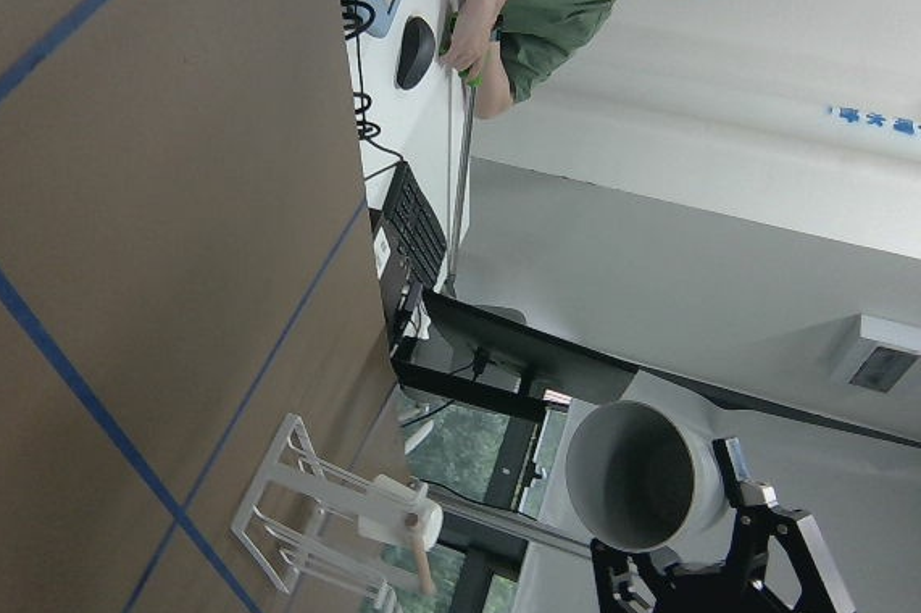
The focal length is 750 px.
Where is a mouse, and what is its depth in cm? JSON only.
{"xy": [416, 39], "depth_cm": 112.4}
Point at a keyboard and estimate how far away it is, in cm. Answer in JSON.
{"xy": [407, 205], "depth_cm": 130.0}
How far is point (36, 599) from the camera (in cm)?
47.9
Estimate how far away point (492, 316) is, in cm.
105.0
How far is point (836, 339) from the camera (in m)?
2.51
